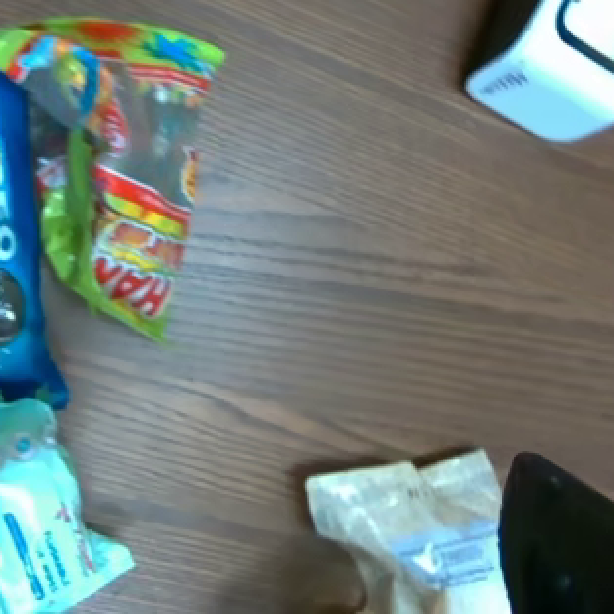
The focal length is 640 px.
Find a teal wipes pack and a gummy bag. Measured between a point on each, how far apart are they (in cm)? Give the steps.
Teal wipes pack: at (46, 561), depth ≈ 30.3 cm
Gummy bag: at (115, 75), depth ≈ 29.3 cm
Offset in the image plane ≈ 23.0 cm
Depth offset = 30.3 - 29.3 = 1.0 cm
Straight-line distance = √(offset in the image plane² + depth offset²) = √(23.0² + 1.0²) = 23.0 cm
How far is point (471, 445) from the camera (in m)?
0.418
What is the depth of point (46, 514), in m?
0.299
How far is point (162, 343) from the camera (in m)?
0.361
